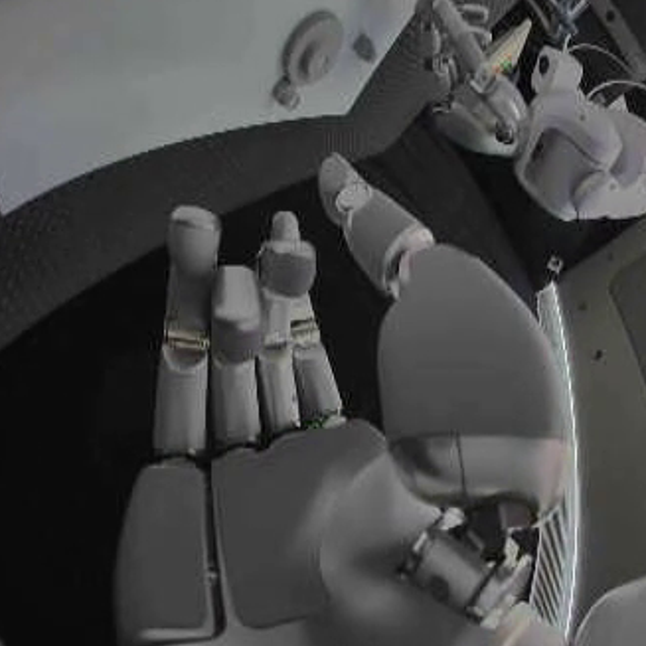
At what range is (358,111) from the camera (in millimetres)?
358

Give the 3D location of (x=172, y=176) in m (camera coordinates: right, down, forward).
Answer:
(-0.139, -0.100, 0.205)

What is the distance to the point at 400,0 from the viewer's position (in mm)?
177

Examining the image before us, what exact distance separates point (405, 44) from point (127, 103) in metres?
0.336

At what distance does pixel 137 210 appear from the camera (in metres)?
0.202

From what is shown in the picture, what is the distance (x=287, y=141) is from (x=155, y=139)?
0.595 ft

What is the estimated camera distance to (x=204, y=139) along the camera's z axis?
196 mm

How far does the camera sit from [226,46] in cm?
13.0

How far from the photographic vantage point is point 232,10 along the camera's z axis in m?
0.110

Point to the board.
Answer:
(99,56)

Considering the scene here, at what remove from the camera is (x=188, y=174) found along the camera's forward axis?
218mm

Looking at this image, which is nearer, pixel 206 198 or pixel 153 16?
pixel 153 16

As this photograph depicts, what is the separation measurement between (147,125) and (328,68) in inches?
6.24

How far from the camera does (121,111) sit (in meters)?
0.115

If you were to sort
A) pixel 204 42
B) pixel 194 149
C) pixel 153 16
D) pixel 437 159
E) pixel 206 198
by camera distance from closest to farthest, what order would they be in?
pixel 153 16 < pixel 204 42 < pixel 194 149 < pixel 206 198 < pixel 437 159

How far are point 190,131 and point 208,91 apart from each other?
0.105ft

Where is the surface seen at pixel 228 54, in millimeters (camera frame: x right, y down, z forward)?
(-70, -144, 137)

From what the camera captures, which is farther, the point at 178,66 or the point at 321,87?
the point at 321,87
